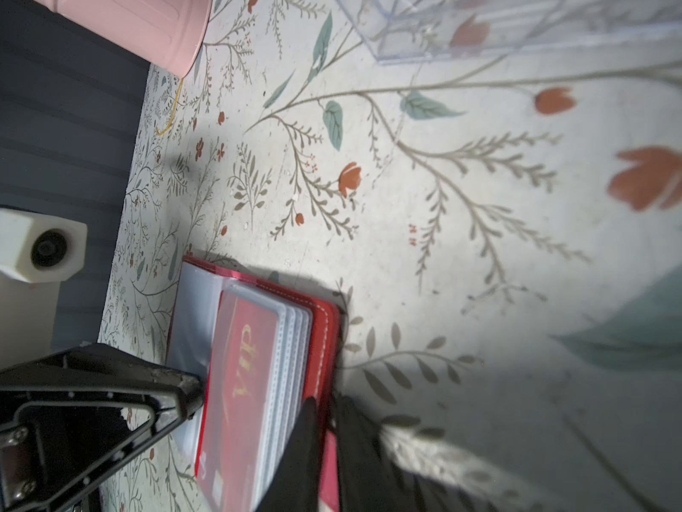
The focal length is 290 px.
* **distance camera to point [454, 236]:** 0.080m
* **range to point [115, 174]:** 0.450m
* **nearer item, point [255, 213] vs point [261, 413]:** Point [261, 413]
